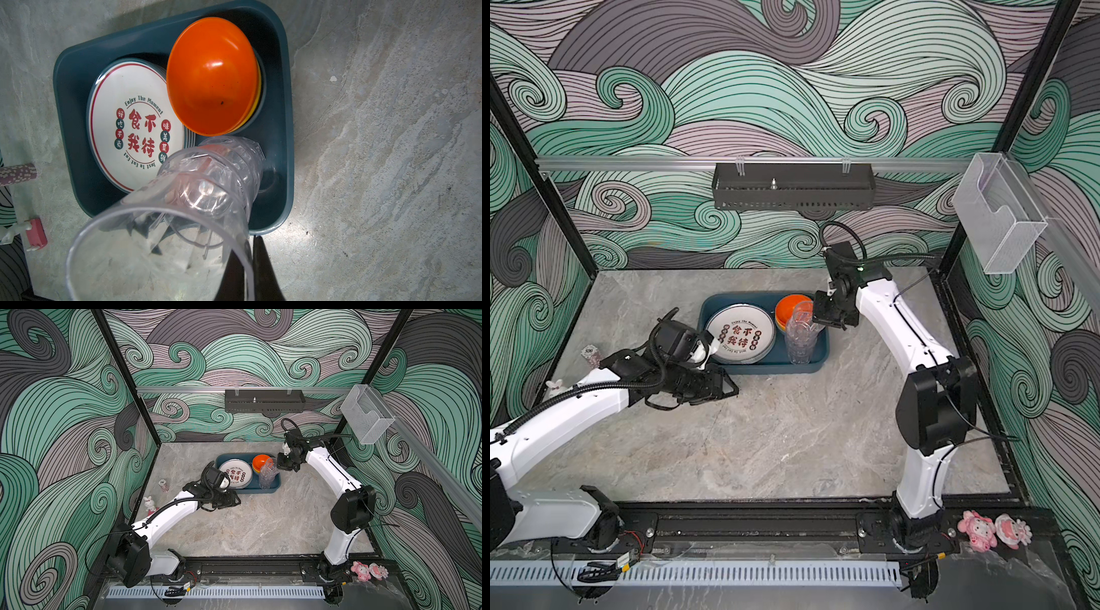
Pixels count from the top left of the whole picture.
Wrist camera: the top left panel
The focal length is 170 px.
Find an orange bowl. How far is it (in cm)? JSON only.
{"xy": [212, 75], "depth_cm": 20.6}
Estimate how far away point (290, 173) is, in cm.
18.4
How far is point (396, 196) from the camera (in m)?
0.225
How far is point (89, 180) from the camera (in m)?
0.292
